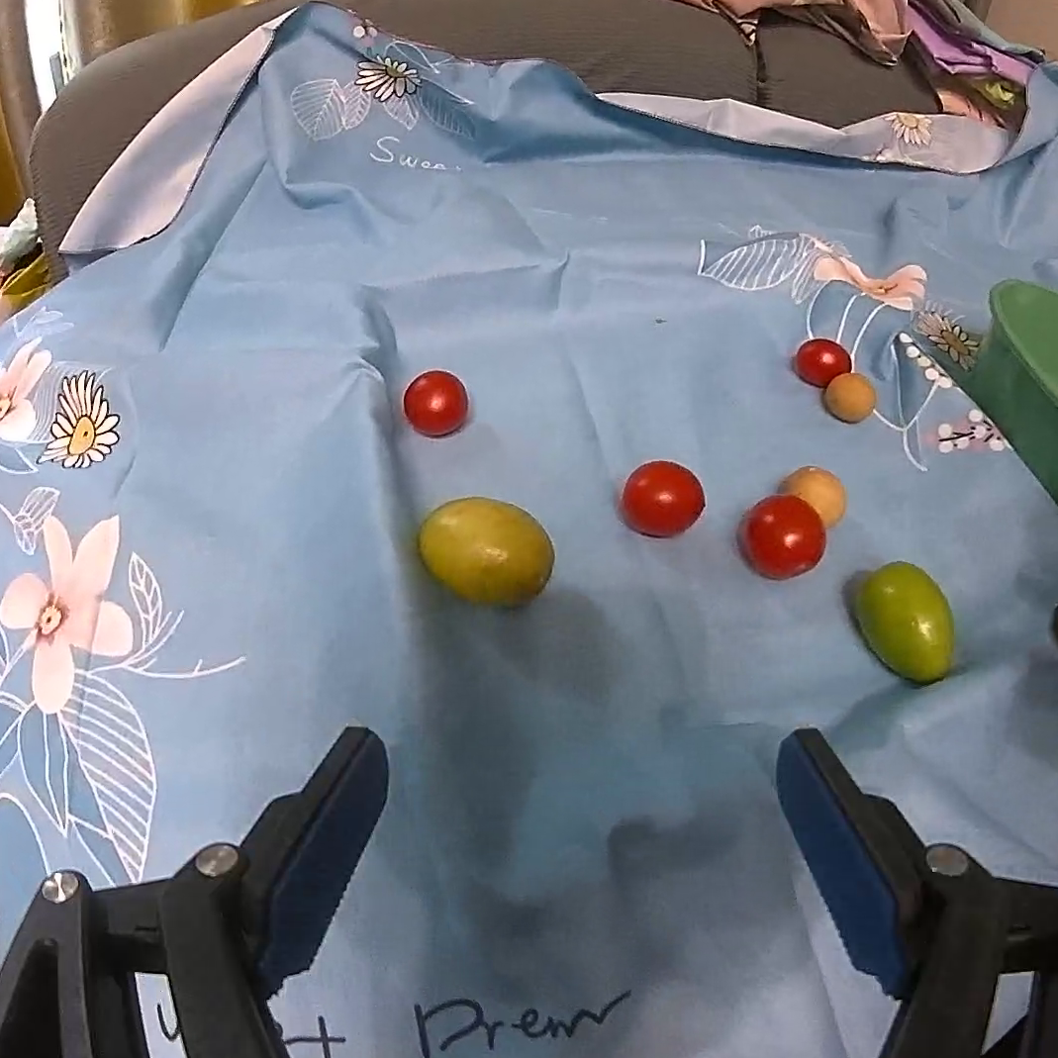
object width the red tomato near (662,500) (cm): 3
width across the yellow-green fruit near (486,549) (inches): 2
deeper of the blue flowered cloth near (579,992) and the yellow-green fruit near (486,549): yellow-green fruit
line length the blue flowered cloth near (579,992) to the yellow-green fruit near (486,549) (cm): 13
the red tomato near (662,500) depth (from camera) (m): 0.22
